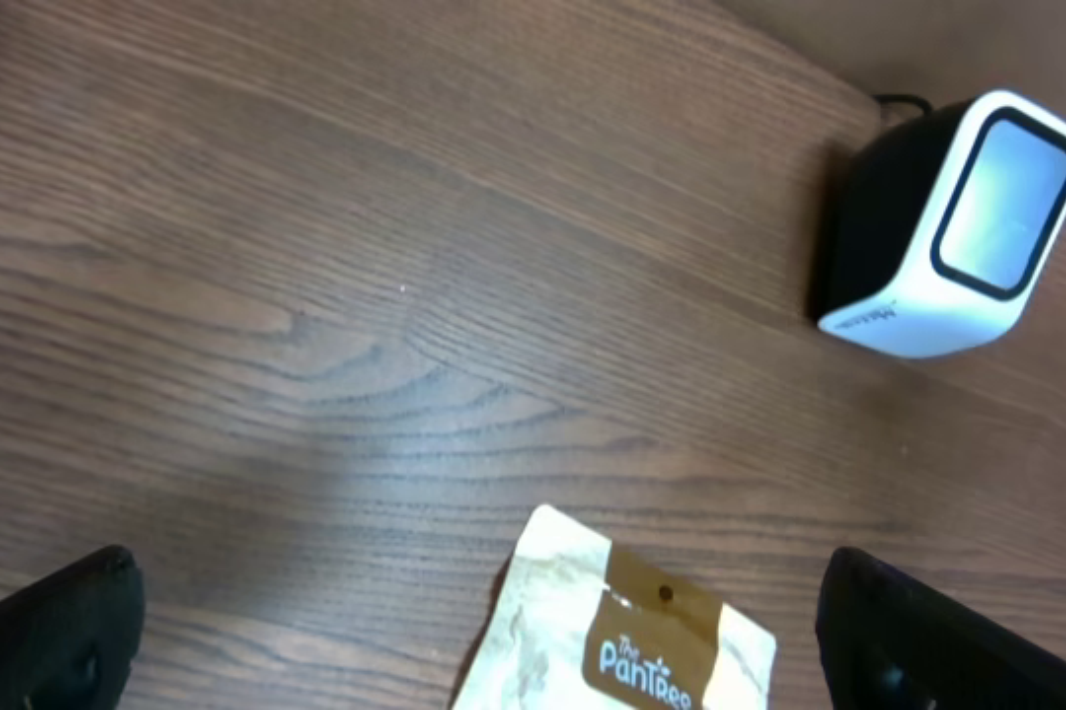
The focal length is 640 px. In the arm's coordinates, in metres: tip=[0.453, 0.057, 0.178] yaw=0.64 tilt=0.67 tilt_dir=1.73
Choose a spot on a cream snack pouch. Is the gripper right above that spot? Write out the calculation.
Cream snack pouch: pixel (609, 638)
Going straight down, the gripper lands at: (314, 489)
Gap right in the image ≈ 0.129 m
Gap up in the image ≈ -0.066 m
Image right, in the arm's axes = (cos(yaw), sin(yaw)) = (cos(0.64), sin(0.64)) = (0.802, 0.597)
Image up, in the arm's axes = (-sin(yaw), cos(yaw)) = (-0.597, 0.802)
Move = gap right × image right + gap up × image up = 0.129 × (0.802, 0.597) + (-0.066) × (-0.597, 0.802) = (0.143, 0.024) m
Target = tip + move = (0.453, 0.057) + (0.143, 0.024) = (0.596, 0.081) m
Length of the move = √(0.143² + 0.024²) = 0.145 m
Lined up (within 0.02 m)? 0.145 ≥ 0.02, so no
